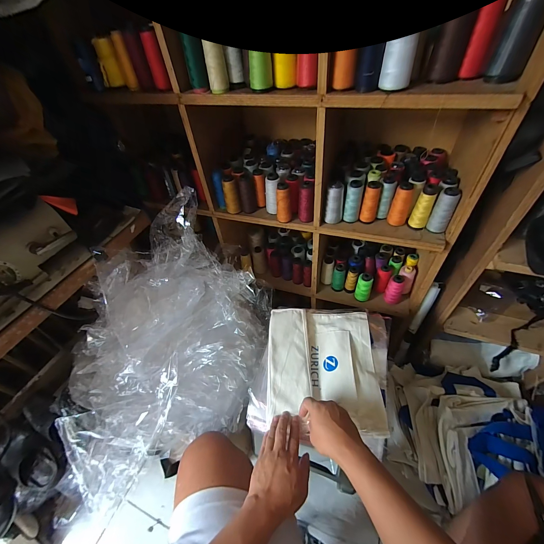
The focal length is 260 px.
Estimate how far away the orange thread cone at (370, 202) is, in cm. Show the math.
Endpoints: (375, 180), (366, 223)
True size ≈ 11.9 cm
Size in the image = √((375 - 366)² + (223 - 180)²) = 44 px
Distance from the camera = focal length × true size / size in the image = 260 × 11.9 / 44 = 70.3 cm
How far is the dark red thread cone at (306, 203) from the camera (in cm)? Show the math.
Endpoints: (307, 180), (305, 222)
True size ≈ 11.8 cm
Size in the image = √((307 - 305)² + (222 - 180)²) = 42 px
Distance from the camera = focal length × true size / size in the image = 260 × 11.8 / 42 = 73.0 cm
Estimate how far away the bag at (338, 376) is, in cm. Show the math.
Endpoints: (360, 311), (360, 433)
True size ≈ 28.9 cm
Size in the image = 433 - 311 = 122 px
Distance from the camera = focal length × true size / size in the image = 260 × 28.9 / 122 = 61.6 cm
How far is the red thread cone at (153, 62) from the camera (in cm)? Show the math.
Endpoints: (145, 28), (164, 91)
True size ≈ 15.0 cm
Size in the image = √((164 - 145)² + (91 - 28)²) = 66 px
Distance from the camera = focal length × true size / size in the image = 260 × 15.0 / 66 = 59.1 cm
